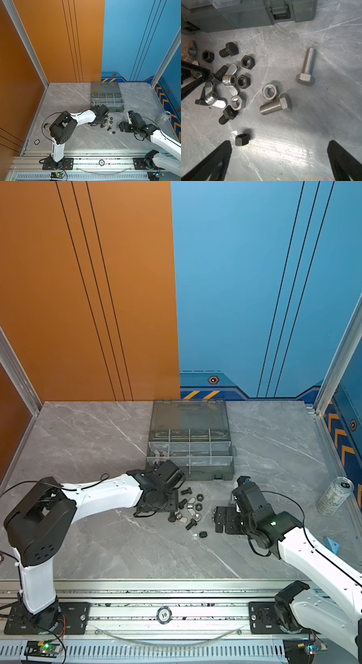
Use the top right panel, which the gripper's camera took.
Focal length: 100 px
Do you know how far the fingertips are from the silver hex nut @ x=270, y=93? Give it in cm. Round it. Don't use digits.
Nine centimetres
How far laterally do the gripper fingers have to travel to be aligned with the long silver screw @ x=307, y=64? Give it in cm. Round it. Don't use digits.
Four centimetres to the right
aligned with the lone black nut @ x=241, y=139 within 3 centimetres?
No
